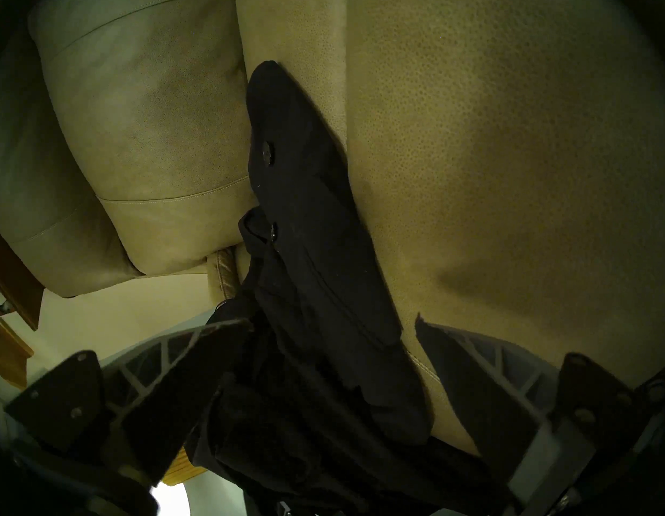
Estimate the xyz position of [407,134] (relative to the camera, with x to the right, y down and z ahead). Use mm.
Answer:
(36, -60, 123)

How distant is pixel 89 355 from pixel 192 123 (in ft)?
1.355

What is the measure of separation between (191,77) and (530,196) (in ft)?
1.398

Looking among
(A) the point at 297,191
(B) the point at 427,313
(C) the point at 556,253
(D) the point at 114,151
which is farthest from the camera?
(D) the point at 114,151

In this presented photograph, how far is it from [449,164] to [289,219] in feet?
0.497

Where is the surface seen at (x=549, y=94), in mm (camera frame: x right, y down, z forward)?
(68, -50, 65)

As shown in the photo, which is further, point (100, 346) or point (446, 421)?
point (100, 346)

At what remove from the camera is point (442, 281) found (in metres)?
0.145

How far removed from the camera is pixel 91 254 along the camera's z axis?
1.600ft

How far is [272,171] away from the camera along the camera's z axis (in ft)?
0.795

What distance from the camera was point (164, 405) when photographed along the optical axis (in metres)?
0.065

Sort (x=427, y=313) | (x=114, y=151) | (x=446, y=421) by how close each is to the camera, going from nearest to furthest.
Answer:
1. (x=427, y=313)
2. (x=446, y=421)
3. (x=114, y=151)

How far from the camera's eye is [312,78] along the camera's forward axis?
184 millimetres

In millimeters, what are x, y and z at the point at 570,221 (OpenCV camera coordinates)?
(84, -12, 80)

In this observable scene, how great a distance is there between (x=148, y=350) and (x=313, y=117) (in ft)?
0.617

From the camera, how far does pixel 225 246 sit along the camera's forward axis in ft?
1.819

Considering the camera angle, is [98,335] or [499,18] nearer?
[499,18]

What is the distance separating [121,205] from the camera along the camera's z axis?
0.440 meters

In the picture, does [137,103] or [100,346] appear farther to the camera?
[100,346]

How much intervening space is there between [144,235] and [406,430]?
1.841 feet

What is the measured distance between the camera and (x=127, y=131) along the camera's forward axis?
33.7 cm

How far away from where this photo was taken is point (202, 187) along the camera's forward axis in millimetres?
436

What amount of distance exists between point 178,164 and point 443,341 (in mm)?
456
